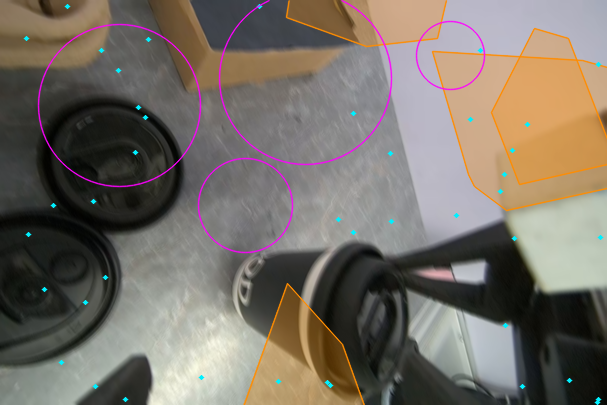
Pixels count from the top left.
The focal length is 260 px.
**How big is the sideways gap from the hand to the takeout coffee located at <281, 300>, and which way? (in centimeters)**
0.8 centimetres right

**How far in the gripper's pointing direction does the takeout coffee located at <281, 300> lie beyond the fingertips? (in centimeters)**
6.9 centimetres

